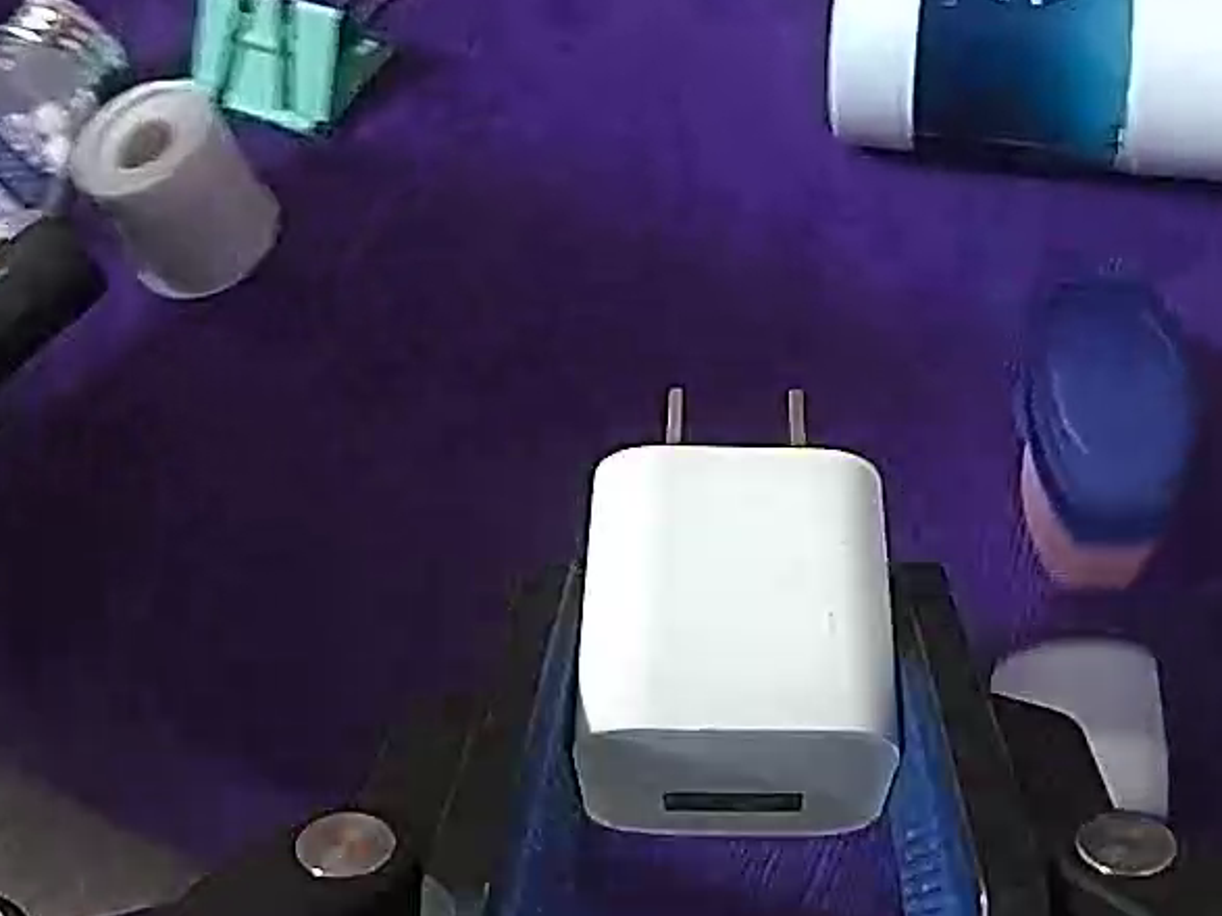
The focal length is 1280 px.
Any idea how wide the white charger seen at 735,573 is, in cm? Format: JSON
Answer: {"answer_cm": 2.7}
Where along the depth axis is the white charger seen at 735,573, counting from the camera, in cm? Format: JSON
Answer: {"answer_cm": 10.9}
